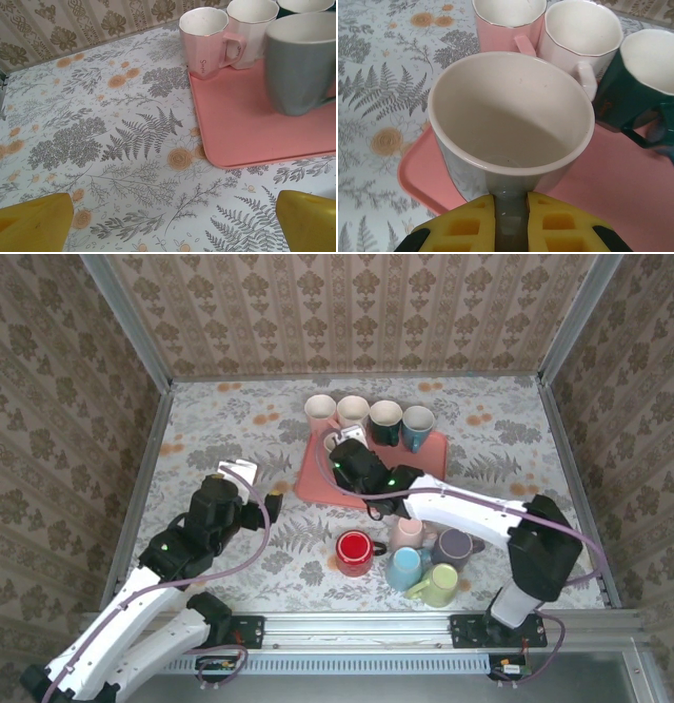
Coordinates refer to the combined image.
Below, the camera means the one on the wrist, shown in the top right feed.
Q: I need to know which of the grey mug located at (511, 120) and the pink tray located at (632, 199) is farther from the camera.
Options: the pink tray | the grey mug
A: the pink tray
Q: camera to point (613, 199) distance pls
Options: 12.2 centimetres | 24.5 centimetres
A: 24.5 centimetres
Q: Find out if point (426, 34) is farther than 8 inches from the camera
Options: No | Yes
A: Yes
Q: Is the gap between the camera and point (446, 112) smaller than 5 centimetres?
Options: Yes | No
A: No
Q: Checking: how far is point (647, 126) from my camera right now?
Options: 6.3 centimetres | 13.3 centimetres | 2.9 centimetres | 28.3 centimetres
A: 28.3 centimetres
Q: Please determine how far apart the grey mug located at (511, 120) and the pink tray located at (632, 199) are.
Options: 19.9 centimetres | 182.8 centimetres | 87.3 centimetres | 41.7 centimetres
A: 19.9 centimetres
